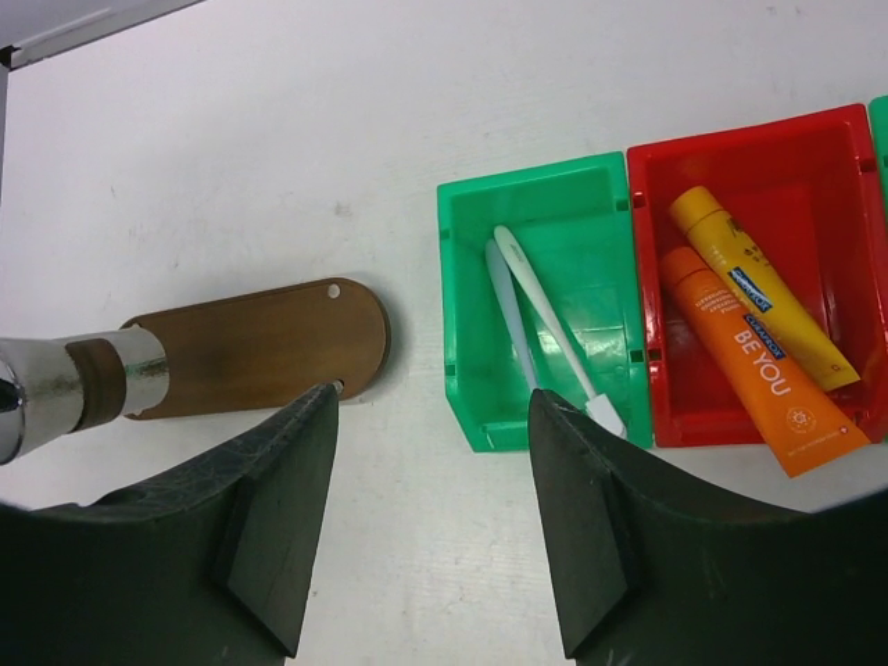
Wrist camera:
From the end effector fingertips to the white toothbrush @ column 525, row 276 it is 254 mm.
In the left-right direction, the orange tube @ column 806, row 430 is displaced from the claw by 199 mm right.
The distance from the fingertips to the yellower tube @ column 713, row 232 is 271 mm.
Along where the gripper points, the separation between its tips and the orange tube @ column 806, row 430 is 64 mm.
